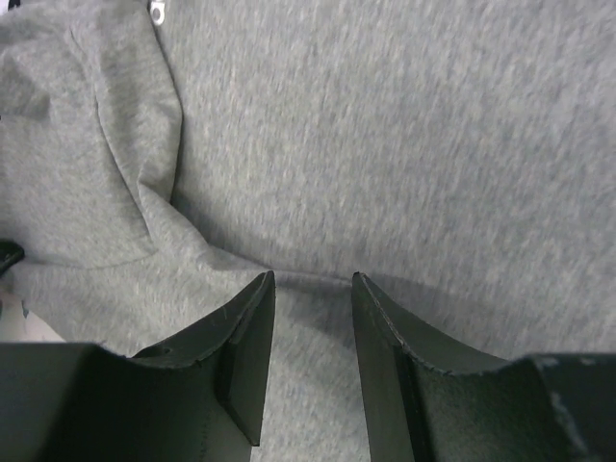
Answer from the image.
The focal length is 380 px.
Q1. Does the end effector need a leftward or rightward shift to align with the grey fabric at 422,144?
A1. Right

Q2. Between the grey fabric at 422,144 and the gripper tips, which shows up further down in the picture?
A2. The gripper tips

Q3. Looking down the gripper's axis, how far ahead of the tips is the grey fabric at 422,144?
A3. 1.3 in

